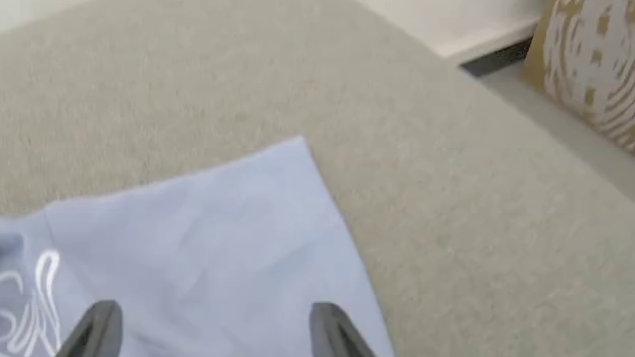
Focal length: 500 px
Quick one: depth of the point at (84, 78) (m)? 0.315 metres
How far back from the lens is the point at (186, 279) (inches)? 7.9 inches
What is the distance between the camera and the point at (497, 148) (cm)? 27.7 centimetres
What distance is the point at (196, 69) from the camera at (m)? 0.320 metres
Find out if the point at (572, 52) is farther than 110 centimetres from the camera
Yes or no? No
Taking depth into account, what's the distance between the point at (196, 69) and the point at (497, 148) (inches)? 7.0 inches
